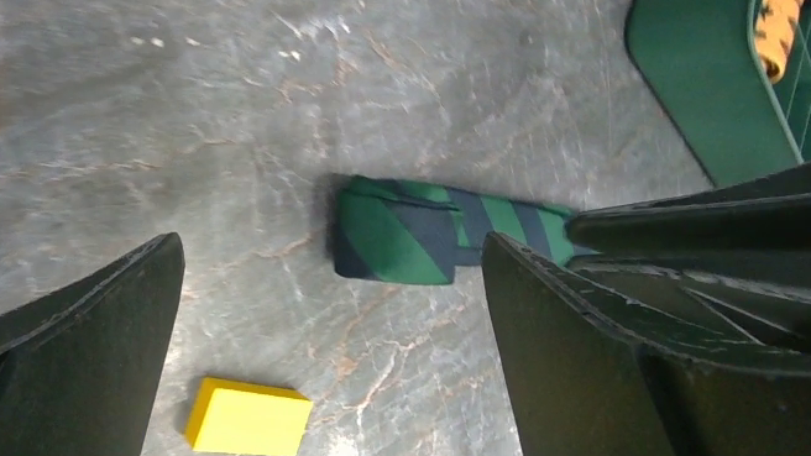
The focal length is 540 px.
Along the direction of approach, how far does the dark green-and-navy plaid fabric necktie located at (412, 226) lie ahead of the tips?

0.050 m

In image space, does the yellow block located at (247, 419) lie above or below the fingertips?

below

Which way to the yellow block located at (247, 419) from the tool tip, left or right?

left

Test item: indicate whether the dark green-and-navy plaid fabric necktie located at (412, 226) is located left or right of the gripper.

right

